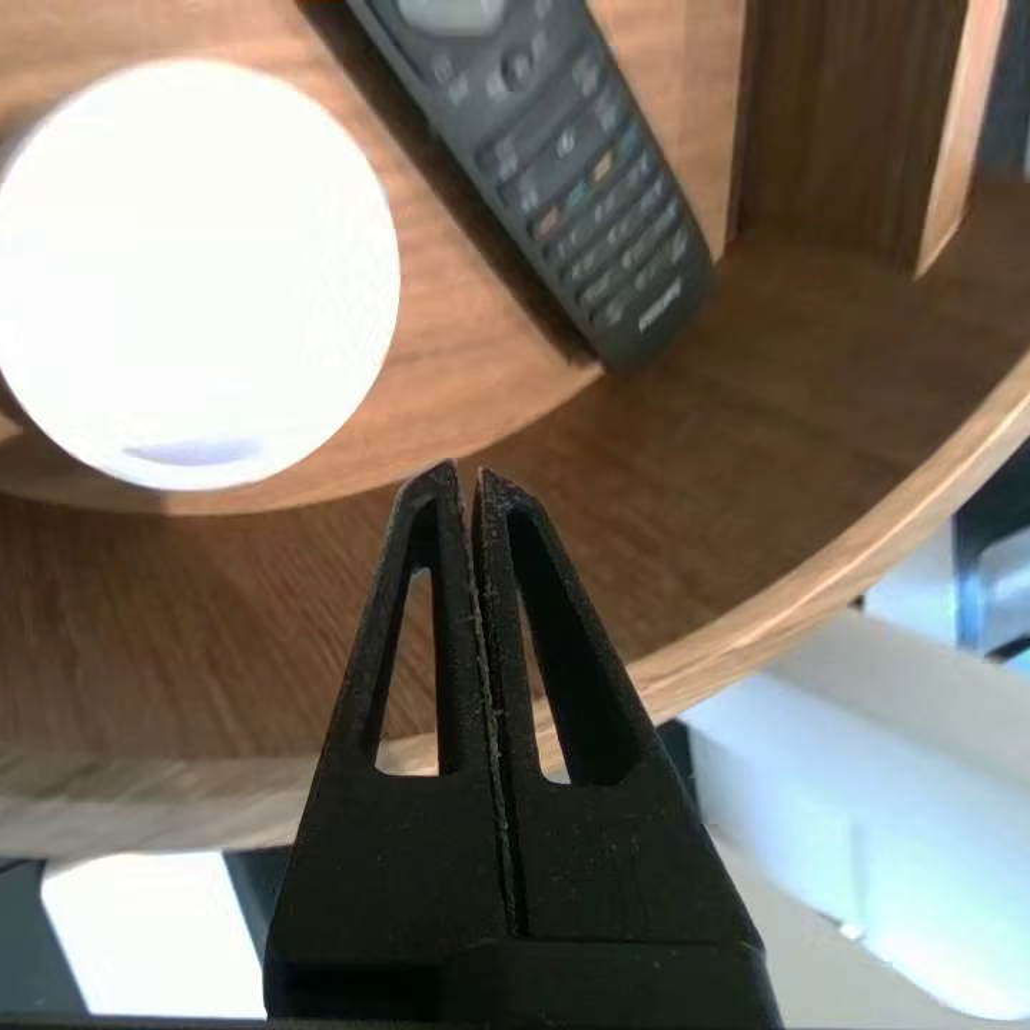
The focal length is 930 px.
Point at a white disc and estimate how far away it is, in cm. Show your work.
Position in the image: (182, 231)
Opposite edges: (3, 379), (374, 173)
Size in pixels = sqrt((374 - 3)^2 + (379 - 173)^2) = 424 px
True size: about 7.8 cm
Depth = focal length * true size / size in pixels = 930 * 7.8 / 424 = 17.1 cm
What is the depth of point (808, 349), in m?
0.25
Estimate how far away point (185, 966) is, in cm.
29.0
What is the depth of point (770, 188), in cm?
27.0
